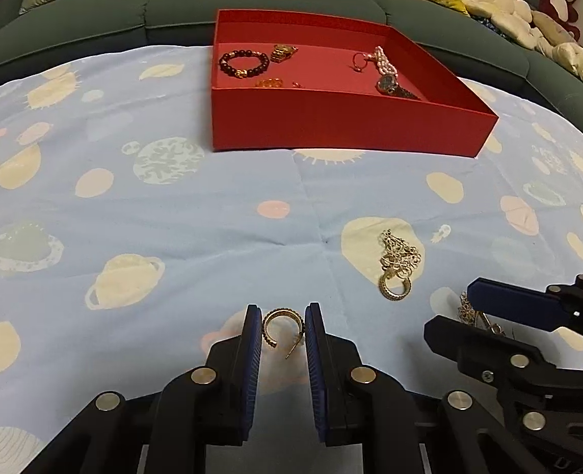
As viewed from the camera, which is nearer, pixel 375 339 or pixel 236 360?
pixel 236 360

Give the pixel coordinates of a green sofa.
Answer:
(182, 12)

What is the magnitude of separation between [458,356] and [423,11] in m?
1.14

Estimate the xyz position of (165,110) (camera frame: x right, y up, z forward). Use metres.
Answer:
(-0.107, 0.108, 0.241)

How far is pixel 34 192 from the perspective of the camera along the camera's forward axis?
171 millimetres

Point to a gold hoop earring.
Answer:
(279, 328)

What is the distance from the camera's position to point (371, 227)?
0.620 feet

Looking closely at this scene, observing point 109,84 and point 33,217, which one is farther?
point 109,84

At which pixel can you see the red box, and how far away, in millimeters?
(350, 124), 213 millimeters

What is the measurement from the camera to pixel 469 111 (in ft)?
0.70

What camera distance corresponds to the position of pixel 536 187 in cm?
25.4

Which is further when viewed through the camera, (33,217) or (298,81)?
(298,81)

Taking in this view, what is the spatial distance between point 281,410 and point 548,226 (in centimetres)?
27.4

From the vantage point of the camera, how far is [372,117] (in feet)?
0.69

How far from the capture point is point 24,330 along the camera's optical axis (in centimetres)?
11.7

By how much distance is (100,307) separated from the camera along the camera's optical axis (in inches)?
5.32

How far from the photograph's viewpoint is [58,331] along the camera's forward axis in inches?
4.80

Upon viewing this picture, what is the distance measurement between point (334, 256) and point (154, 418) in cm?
12.6

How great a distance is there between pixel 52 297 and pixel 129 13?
34.64 inches

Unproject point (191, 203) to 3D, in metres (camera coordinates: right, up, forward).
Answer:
(-0.060, 0.020, 0.183)
